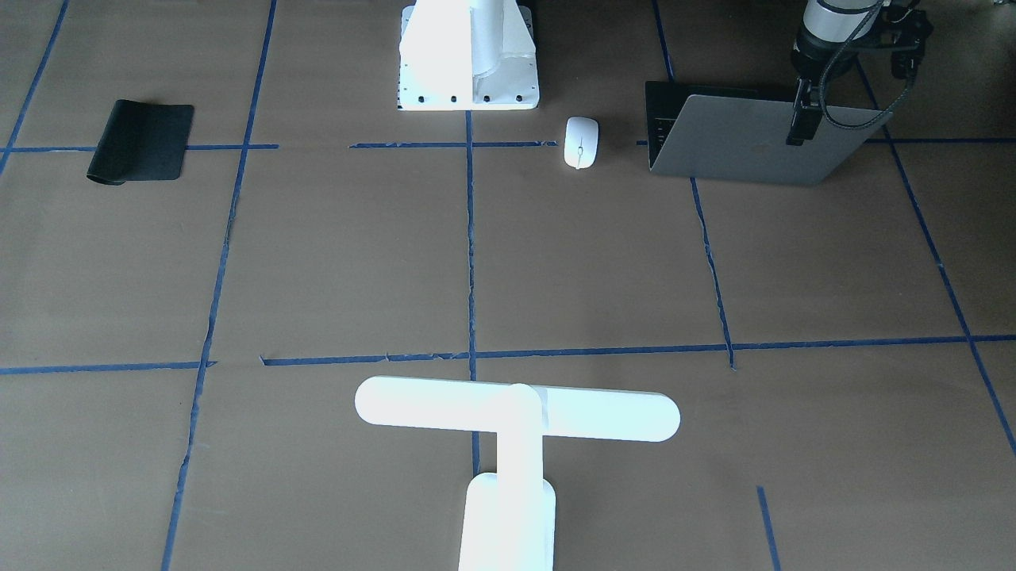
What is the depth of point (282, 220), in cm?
91.8
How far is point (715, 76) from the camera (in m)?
1.092
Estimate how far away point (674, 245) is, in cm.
92.7
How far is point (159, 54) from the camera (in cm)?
106.1
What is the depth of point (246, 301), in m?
0.854
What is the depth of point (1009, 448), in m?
0.810
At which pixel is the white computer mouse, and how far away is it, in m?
(580, 151), 0.972 m
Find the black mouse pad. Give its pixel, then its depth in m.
(167, 126), 0.982 m
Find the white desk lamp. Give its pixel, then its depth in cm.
(509, 514), 42.5 cm
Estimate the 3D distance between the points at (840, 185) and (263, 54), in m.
1.120
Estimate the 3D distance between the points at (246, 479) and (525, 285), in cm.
49.0
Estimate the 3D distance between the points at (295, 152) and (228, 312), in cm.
30.9
